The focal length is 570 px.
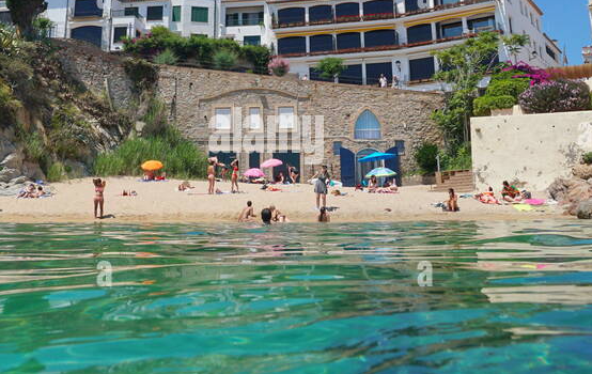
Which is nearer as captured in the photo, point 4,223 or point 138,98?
point 4,223

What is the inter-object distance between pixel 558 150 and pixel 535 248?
56.6 feet

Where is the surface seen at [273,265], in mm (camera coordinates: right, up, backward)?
(-265, -864, -6320)

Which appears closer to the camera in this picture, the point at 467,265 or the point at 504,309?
the point at 504,309

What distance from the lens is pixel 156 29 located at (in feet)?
148

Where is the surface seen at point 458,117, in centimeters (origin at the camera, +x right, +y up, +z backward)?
(958, 415, -3466)

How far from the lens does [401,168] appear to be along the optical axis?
36214 mm

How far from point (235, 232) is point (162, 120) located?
879 inches

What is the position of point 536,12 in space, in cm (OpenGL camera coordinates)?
(2204, 1608, -5416)

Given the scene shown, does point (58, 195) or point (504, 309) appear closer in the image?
point (504, 309)

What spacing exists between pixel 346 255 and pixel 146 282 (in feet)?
10.1

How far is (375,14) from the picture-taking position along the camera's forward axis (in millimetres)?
51214

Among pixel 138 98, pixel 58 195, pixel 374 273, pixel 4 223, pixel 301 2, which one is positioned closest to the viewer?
pixel 374 273

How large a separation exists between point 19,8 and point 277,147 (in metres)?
16.6

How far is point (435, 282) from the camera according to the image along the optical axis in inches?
203

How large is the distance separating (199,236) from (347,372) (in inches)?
324

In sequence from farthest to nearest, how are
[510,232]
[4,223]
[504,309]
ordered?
[4,223] > [510,232] > [504,309]

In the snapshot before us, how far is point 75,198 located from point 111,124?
32.2 ft

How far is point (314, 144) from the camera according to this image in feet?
116

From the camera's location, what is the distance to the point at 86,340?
3109 mm

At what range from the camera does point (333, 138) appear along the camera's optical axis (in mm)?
35640

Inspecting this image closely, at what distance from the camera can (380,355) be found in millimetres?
2911

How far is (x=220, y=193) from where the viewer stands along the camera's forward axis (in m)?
23.3
